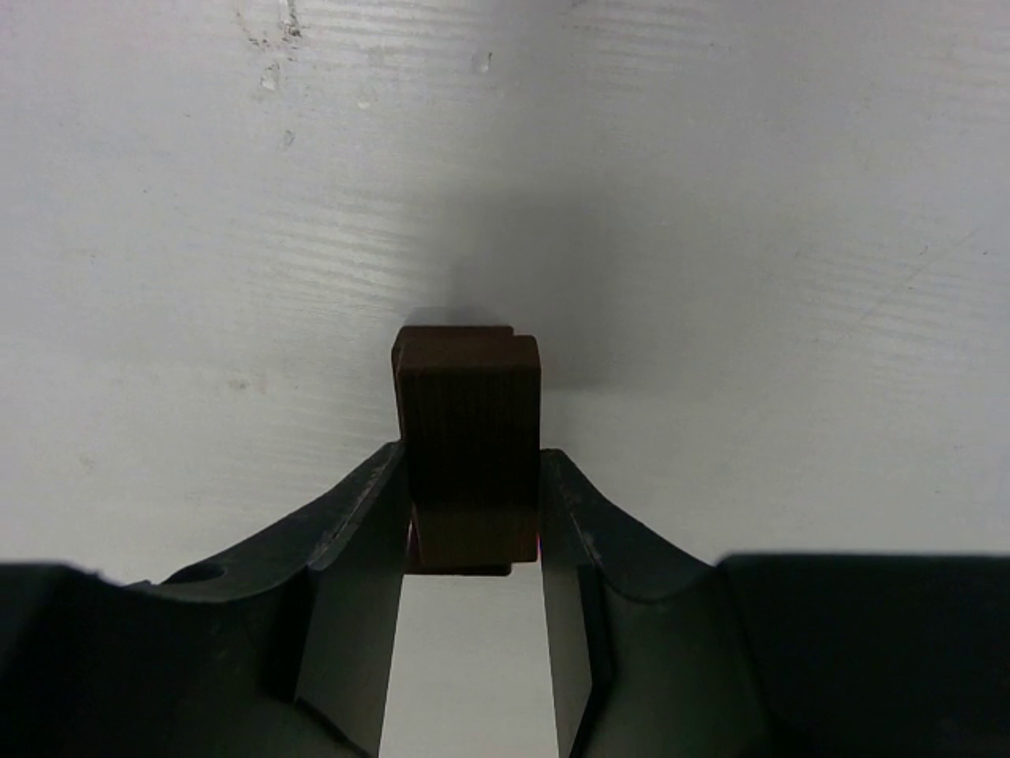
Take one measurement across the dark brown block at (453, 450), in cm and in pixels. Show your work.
Real span ≈ 2.9 cm
Endpoints: (406, 450), (538, 450)
Span in the image = 538 - 406 = 132 px
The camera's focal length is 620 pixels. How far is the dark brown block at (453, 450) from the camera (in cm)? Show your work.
Depth = focal length · real span / span in the image = 620 · 2.9 / 132 = 13.6 cm
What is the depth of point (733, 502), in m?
0.186
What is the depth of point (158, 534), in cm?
20.0
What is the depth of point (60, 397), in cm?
17.4
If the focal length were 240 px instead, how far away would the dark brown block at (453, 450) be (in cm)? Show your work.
Depth = focal length · real span / span in the image = 240 · 2.9 / 132 = 5.3 cm
